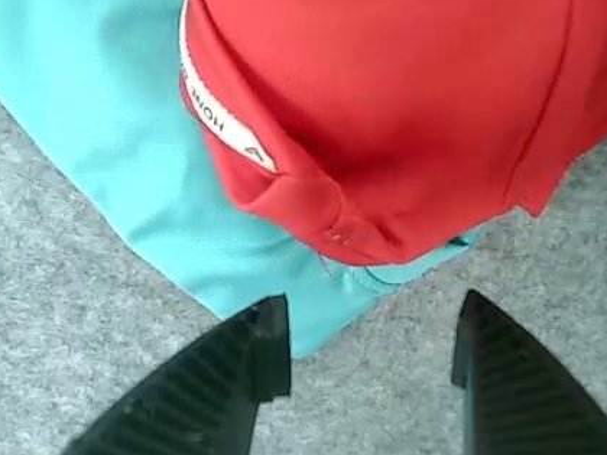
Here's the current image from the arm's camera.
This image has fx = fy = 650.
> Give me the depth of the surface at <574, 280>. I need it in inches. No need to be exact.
9 inches
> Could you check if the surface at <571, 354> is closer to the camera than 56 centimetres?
yes
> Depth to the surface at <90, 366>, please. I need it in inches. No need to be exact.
10 inches
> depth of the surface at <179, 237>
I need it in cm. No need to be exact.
19 centimetres
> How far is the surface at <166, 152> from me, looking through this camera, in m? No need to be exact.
0.18 metres
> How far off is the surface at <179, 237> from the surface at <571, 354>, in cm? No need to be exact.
14 centimetres
